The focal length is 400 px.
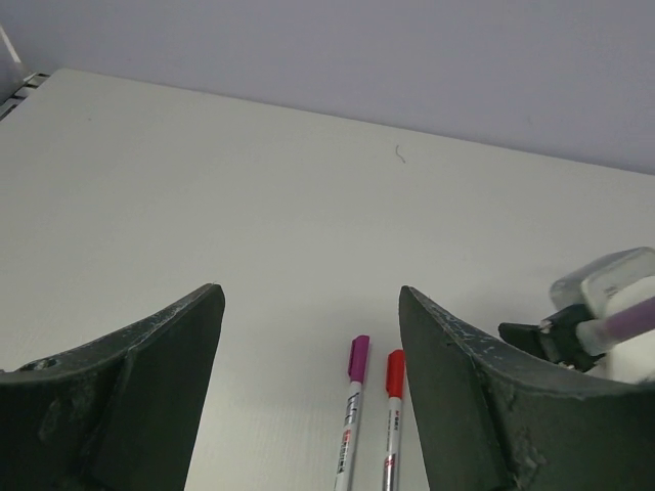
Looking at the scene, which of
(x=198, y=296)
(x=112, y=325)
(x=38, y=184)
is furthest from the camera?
(x=38, y=184)

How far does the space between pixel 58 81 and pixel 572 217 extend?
2.247 feet

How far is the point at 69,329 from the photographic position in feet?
1.069

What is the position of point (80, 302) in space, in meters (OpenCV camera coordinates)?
(-0.211, 0.046, 0.341)

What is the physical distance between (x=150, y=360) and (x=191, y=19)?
49.8 cm

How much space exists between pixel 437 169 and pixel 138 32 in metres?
0.412

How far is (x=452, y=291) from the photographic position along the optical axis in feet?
1.311

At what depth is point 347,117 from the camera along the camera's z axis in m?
0.552

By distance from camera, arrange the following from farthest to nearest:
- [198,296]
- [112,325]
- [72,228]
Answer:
[72,228]
[112,325]
[198,296]

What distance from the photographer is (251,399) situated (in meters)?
0.311

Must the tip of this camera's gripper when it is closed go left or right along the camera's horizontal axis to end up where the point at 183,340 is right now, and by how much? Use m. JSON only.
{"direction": "left", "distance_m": 0.041}

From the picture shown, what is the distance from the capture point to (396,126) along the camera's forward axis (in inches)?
21.80

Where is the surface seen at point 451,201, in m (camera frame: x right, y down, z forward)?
(0.151, -0.057, 0.480)

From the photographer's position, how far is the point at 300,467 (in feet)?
0.938

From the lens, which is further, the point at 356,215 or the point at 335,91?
the point at 335,91

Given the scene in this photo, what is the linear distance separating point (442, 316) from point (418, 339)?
0.047 feet

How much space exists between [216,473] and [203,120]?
0.407 meters

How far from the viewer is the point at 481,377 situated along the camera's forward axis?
73 mm

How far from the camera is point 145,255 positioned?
1.245 feet

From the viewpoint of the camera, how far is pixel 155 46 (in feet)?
1.659

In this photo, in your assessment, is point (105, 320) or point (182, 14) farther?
point (182, 14)

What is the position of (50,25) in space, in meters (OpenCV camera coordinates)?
(-0.348, -0.282, 0.501)

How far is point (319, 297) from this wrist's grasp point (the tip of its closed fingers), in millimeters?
228

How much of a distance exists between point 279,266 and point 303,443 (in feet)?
0.529

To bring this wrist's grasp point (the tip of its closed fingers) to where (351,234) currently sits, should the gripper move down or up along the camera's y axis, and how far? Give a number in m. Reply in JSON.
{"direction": "up", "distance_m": 0.033}

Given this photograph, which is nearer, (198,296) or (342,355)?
(198,296)

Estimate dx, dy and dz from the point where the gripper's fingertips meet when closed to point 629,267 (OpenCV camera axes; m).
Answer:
(0.127, -0.011, 0.018)
